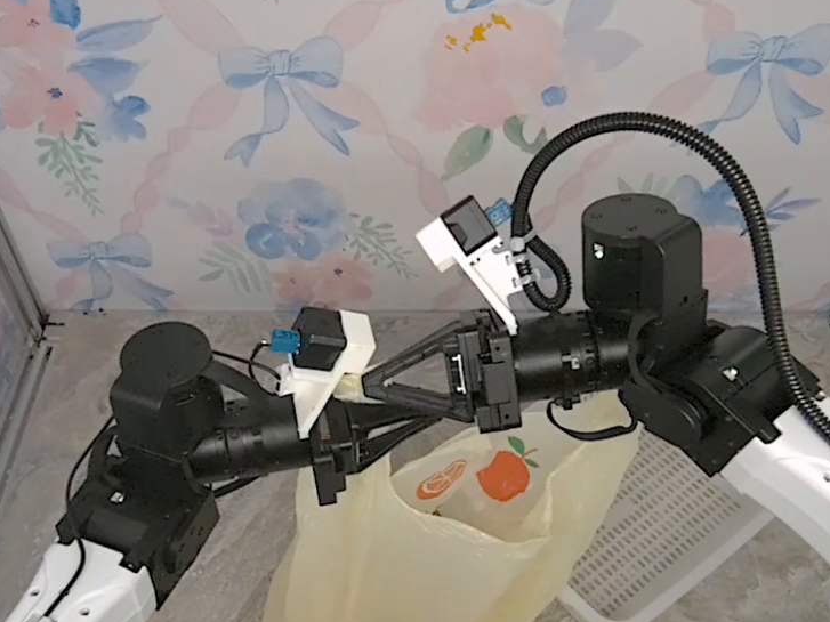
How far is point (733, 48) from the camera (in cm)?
96.6
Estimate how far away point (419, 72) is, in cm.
99.2
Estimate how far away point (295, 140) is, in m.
1.057
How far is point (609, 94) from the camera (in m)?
1.014
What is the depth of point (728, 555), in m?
0.882
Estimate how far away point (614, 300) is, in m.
0.527
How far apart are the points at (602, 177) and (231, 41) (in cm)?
48.9
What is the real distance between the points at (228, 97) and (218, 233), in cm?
20.2
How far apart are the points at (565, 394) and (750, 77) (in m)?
0.640
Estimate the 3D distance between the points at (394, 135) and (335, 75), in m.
0.106
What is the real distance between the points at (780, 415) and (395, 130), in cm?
69.4
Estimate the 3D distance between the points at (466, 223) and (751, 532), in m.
0.545
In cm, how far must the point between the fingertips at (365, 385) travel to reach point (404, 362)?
3.3
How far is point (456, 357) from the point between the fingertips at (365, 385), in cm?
6.9
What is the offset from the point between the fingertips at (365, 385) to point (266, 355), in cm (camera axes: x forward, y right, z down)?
-4.7, -6.2, -1.8
